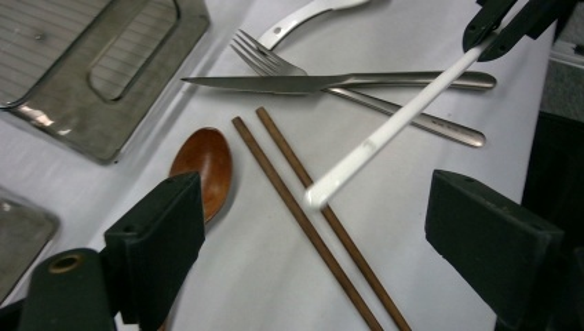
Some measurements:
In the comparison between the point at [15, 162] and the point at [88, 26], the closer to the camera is the point at [88, 26].
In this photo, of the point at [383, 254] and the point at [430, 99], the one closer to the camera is the point at [430, 99].
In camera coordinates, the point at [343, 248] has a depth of 18.5 cm.
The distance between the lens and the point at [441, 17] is 25.2 cm.
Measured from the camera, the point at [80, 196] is 20.3 cm away.
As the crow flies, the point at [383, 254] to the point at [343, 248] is 2.4 cm.
